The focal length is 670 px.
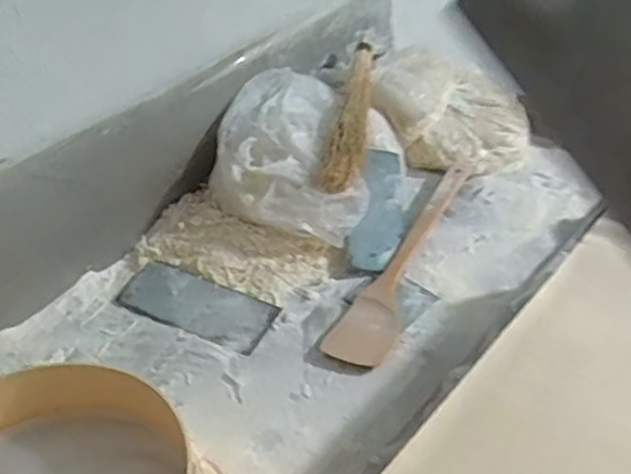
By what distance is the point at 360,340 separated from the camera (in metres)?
0.742

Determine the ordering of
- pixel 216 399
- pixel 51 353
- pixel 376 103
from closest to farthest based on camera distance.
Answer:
1. pixel 216 399
2. pixel 51 353
3. pixel 376 103

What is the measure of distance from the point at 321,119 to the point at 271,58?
0.119 m

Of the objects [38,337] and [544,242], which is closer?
[38,337]

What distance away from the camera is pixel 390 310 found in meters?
0.782

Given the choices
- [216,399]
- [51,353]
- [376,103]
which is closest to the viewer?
[216,399]

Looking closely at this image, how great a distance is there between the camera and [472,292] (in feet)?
2.596

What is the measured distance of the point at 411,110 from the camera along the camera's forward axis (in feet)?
3.227

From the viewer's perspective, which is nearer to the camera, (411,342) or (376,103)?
(411,342)

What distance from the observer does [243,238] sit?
0.853 meters

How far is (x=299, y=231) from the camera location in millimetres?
846

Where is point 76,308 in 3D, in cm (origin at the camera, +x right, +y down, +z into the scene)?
(-29.3, 8.8, 81.9)

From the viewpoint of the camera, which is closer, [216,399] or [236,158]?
[216,399]

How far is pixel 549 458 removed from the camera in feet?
1.684

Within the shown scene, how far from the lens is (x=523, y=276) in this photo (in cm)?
81.4

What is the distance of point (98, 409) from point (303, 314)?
25.8 cm

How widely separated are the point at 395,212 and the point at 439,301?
158 mm

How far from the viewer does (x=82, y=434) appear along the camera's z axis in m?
0.626

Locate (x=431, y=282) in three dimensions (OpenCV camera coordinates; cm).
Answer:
(14.1, 5.6, 81.0)

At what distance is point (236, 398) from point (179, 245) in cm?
25.0

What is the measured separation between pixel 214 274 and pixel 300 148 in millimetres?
195

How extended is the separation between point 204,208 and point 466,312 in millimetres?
364

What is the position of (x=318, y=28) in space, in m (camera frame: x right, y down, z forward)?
(0.004, -0.316, 1.017)
